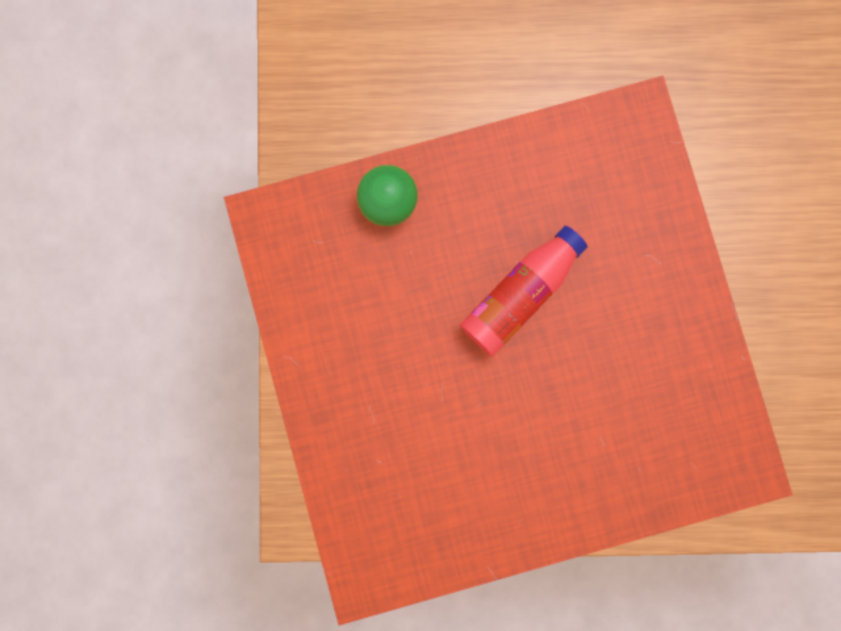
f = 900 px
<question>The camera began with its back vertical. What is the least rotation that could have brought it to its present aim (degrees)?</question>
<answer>86</answer>
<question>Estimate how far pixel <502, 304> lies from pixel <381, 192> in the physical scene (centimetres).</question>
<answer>14.8</answer>
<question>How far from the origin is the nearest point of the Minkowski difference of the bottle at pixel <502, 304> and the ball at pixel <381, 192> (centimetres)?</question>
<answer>10.2</answer>
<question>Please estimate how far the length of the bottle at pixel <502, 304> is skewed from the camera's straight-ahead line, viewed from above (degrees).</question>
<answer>44</answer>
